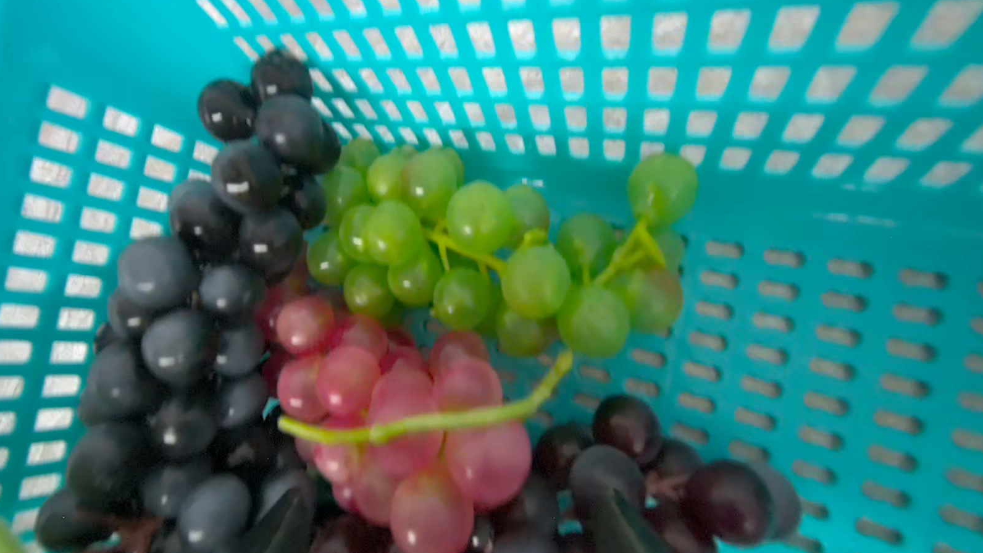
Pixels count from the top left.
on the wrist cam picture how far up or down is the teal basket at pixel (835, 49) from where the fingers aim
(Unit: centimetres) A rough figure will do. 9 up
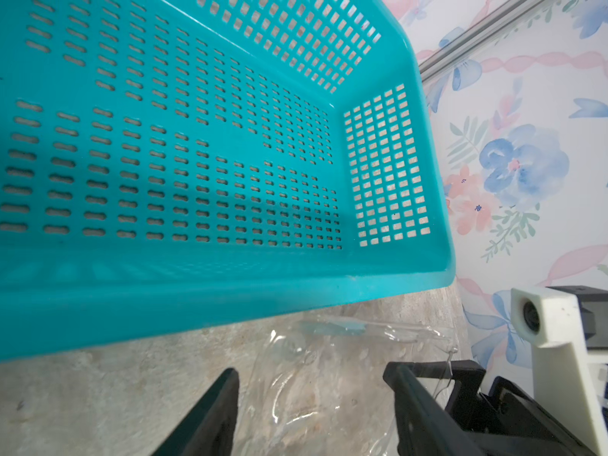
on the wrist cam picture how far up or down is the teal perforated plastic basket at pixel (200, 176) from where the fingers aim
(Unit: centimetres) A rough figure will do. 3 up
